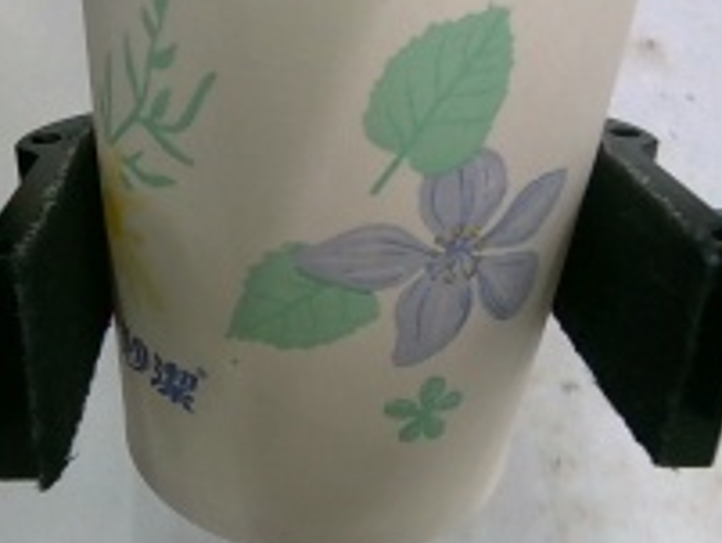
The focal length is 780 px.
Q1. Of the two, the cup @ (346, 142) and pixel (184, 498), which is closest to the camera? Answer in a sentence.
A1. The cup @ (346, 142) is in front.

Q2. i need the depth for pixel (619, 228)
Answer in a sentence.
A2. The depth is 3.6 inches.

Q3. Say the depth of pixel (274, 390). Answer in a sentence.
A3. I'd say 3.4 inches.

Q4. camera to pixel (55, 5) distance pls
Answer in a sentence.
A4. Pixel (55, 5) sits about 8.0 inches away.

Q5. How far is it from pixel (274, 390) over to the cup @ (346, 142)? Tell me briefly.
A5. Roughly 1.2 inches.

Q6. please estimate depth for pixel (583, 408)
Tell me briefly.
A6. Roughly 7.9 inches.

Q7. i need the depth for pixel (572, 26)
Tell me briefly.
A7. Looks like 2.9 inches.

